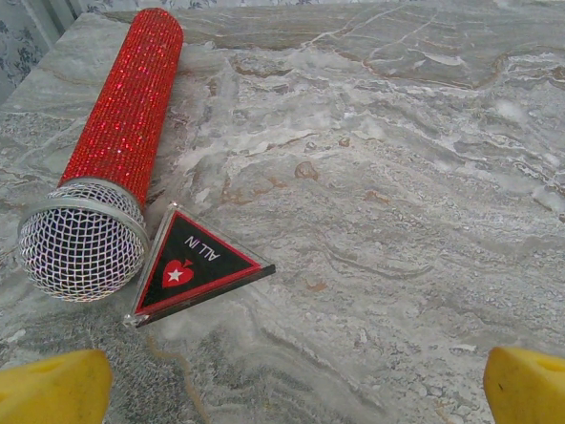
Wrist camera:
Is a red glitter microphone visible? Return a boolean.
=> true
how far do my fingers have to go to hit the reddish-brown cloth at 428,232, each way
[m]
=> not visible
